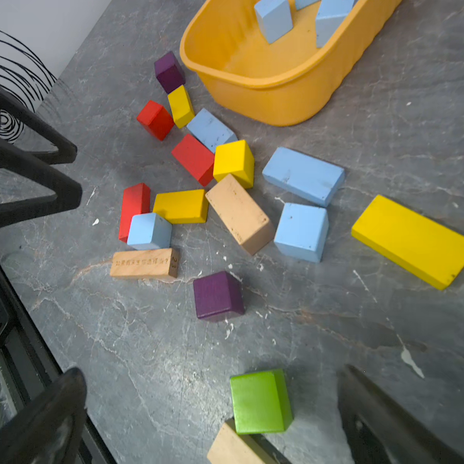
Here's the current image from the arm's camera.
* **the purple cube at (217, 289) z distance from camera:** 8 inches
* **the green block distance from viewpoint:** 6 inches
